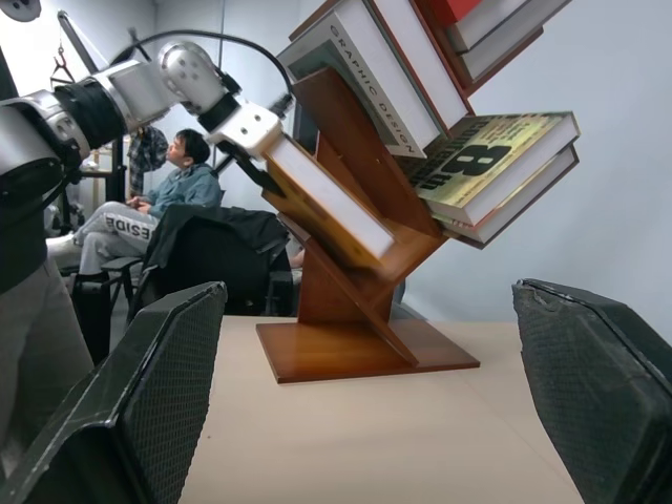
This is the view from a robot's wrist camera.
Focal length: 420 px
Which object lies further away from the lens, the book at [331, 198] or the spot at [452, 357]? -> the spot at [452, 357]
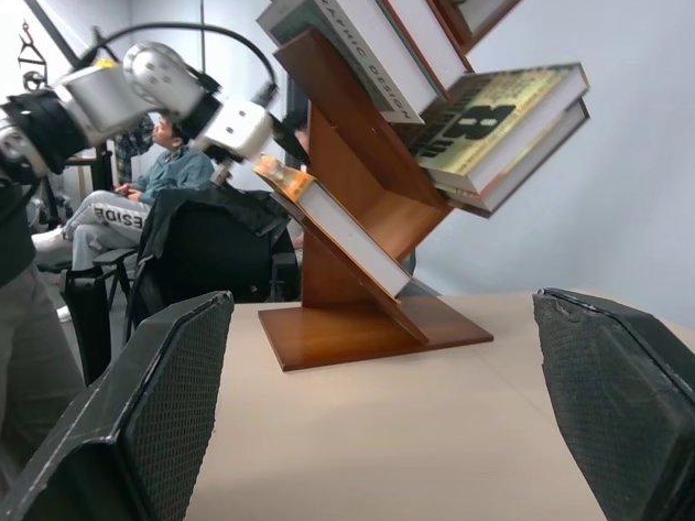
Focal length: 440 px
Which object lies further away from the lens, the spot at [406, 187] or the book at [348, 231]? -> the spot at [406, 187]
